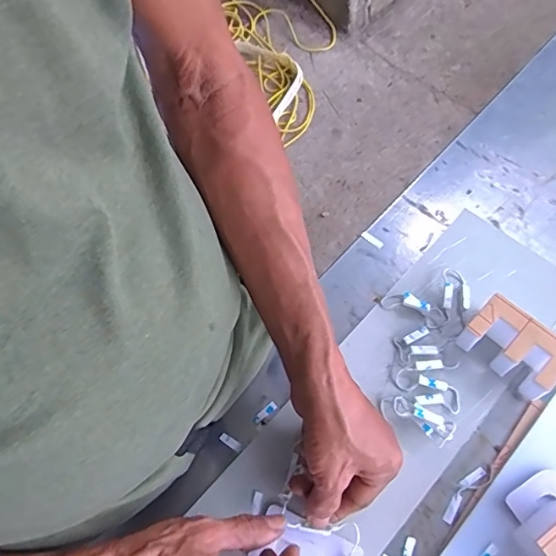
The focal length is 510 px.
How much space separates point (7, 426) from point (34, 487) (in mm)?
38

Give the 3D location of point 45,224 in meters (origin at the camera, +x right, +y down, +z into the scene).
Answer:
(-0.098, -0.022, 0.214)

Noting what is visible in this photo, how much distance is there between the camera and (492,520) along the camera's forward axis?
40.8cm

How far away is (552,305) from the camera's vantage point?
1.621ft

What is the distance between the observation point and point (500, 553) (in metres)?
0.399

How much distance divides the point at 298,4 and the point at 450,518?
1742mm

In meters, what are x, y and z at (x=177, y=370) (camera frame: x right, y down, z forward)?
(-0.058, 0.053, 0.289)

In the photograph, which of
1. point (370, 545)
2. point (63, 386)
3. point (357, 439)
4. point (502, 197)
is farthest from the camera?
point (502, 197)

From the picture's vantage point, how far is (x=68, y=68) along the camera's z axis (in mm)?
204

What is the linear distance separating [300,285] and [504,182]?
32.7 centimetres

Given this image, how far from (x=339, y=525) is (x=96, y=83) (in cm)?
35.6

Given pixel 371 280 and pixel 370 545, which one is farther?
pixel 371 280

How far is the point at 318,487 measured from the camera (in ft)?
1.192

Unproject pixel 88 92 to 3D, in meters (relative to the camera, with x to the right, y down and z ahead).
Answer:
(-0.081, -0.079, 0.219)

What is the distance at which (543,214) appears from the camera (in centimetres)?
54.1

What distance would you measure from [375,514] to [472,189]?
0.354 meters

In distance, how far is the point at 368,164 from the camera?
153.6cm

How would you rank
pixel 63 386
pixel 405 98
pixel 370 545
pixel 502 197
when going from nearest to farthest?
pixel 63 386
pixel 370 545
pixel 502 197
pixel 405 98

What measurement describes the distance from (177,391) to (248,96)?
0.676ft

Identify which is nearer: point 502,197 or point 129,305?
point 129,305

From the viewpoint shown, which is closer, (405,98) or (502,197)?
(502,197)

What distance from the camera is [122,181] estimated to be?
0.273 metres

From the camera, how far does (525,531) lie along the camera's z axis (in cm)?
40.1
